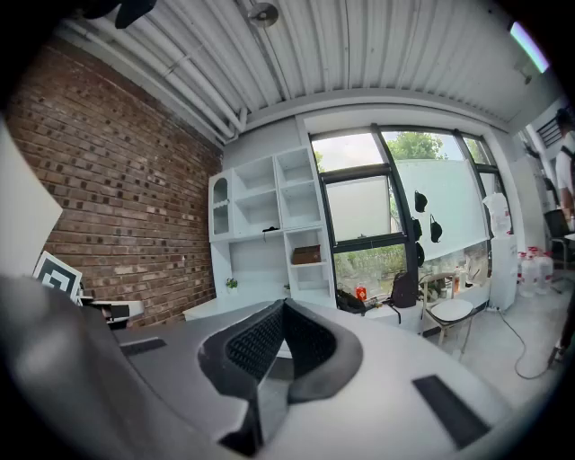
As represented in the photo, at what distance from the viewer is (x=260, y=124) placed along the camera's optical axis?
1.425 meters

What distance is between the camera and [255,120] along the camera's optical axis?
136.7 centimetres

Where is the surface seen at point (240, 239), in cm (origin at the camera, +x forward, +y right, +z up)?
(113.2, -39.2, -5.5)

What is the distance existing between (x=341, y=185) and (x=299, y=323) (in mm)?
1699

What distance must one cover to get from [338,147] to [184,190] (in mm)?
1825

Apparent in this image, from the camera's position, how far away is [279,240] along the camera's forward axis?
4.175ft

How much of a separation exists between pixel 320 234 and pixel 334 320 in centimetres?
113.6

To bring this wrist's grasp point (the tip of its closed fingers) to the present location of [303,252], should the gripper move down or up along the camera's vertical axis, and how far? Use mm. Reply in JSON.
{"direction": "down", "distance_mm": 84}

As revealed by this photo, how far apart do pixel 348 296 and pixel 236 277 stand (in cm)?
117.0

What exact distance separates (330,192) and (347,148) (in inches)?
26.36

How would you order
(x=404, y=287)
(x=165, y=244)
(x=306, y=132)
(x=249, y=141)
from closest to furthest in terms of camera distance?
(x=165, y=244) < (x=404, y=287) < (x=306, y=132) < (x=249, y=141)

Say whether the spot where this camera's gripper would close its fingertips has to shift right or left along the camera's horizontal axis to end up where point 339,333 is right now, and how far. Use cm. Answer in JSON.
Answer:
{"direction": "right", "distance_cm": 3.4}

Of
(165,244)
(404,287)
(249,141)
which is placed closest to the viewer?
(165,244)

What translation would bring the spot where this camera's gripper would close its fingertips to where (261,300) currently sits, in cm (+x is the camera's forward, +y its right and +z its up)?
(84.1, -17.3, -45.2)

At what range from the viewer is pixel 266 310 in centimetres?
8.9

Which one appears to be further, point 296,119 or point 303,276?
point 296,119

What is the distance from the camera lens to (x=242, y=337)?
0.061 metres

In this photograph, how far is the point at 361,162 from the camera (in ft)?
4.757

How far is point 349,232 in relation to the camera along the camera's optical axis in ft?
4.792

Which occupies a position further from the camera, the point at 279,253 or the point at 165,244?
the point at 279,253

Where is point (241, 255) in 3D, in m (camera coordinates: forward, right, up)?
(1.385, -0.473, -0.238)

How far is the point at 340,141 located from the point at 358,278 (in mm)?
1744

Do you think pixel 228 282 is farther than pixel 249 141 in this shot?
No

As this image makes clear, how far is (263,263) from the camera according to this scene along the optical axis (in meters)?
1.305

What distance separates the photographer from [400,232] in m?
1.216

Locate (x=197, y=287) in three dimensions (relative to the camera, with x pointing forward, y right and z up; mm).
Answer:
(1018, -775, -472)

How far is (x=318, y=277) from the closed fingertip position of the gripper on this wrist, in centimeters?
112.4
